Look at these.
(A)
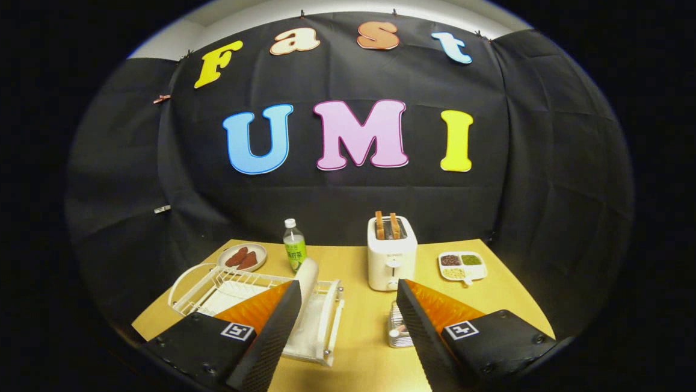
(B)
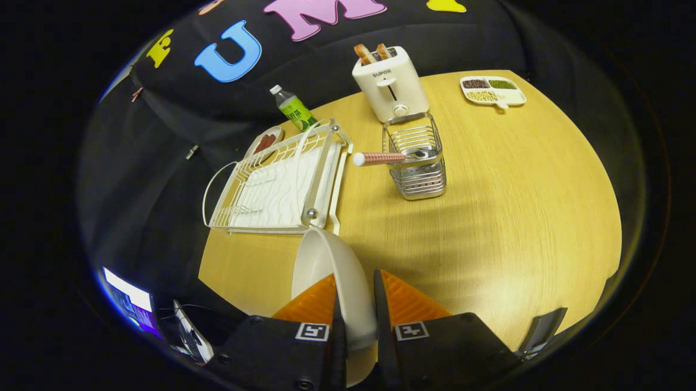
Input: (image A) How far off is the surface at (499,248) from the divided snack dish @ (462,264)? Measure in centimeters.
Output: Roughly 54.8cm.
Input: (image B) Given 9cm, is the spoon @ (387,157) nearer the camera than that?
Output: No.
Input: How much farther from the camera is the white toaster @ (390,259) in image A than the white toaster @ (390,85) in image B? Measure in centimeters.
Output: 12.2cm.
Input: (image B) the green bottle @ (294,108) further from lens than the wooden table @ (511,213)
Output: Yes.
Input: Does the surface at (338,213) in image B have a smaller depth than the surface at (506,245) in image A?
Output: Yes.
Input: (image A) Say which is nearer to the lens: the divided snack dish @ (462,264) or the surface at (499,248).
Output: The divided snack dish @ (462,264).
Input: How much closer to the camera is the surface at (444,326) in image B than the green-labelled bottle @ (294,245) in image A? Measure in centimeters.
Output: 44.8cm.
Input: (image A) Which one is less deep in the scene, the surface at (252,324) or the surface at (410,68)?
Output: The surface at (252,324).
